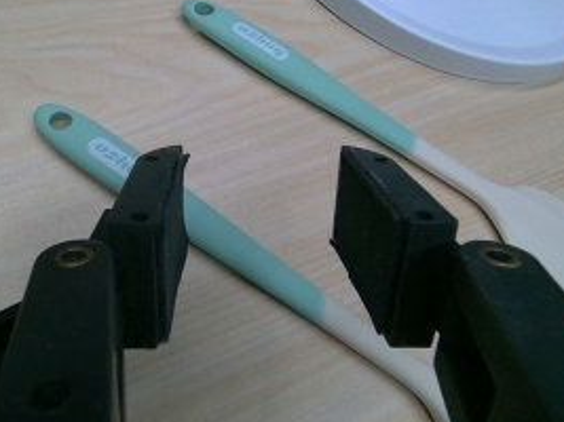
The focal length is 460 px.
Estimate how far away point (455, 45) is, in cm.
20.2
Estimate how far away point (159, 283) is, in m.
0.079
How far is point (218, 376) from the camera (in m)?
0.127
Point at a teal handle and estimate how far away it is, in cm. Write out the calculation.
Location: (265, 53)
Endpoints: (184, 3), (412, 145)
Size in pixels = sqrt((412 - 184)^2 + (145 - 3)^2) = 269 px
True size ≈ 10.5 cm
Depth = focal length * true size / size in pixels = 460 * 10.5 / 269 = 18.0 cm
